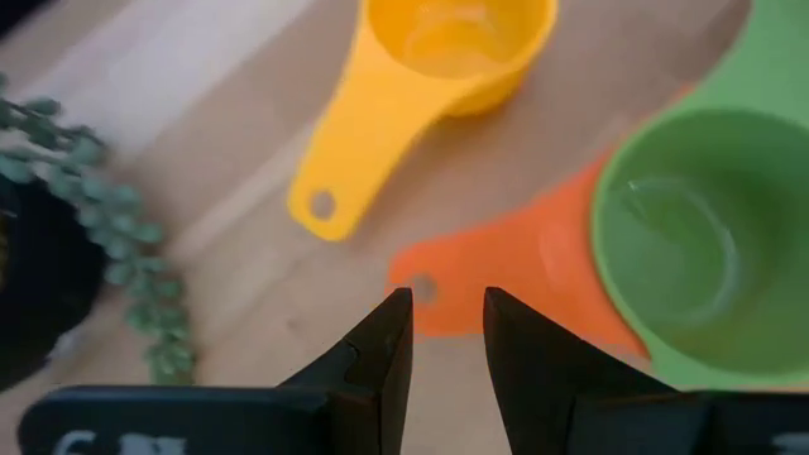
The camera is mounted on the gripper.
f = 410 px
Moving the green cup at (700, 207) away from the photo's centre by pulling: which side is the puller on, left or right?
Answer: right
Which side of the yellow cup at (443, 54), left or right from the camera's view, is farther from the green cup at (700, 207) for a hand to reach in?
Answer: left
